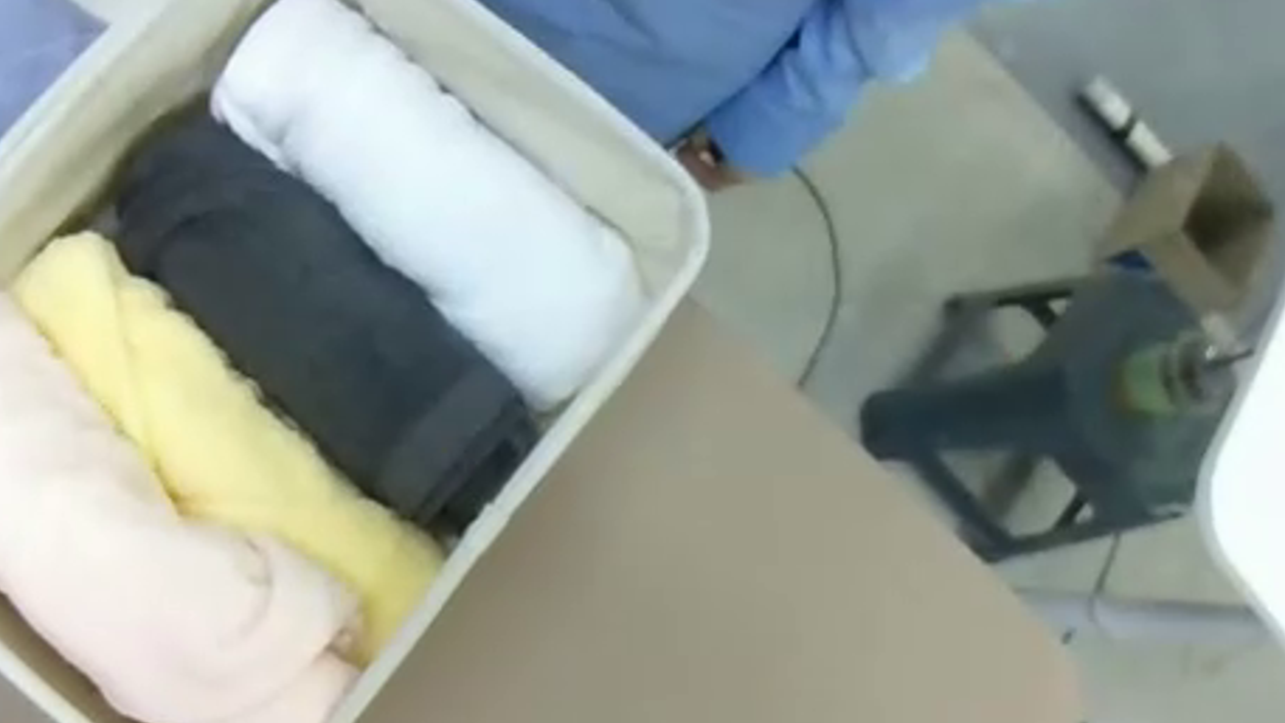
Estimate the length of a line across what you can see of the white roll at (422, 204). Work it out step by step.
Real span ≈ 6.7 cm
Edges: (378, 253), (490, 131)
Span in pixels = √((490 - 378)² + (253 - 131)²) = 166 px
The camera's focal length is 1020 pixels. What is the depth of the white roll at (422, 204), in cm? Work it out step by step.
Depth = focal length × real span / span in pixels = 1020 × 6.7 / 166 = 41.2 cm
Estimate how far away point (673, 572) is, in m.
0.490
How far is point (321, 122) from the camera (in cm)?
37.8
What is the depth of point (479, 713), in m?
0.465
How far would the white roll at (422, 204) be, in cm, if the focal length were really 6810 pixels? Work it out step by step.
Depth = focal length × real span / span in pixels = 6810 × 6.7 / 166 = 274.9 cm
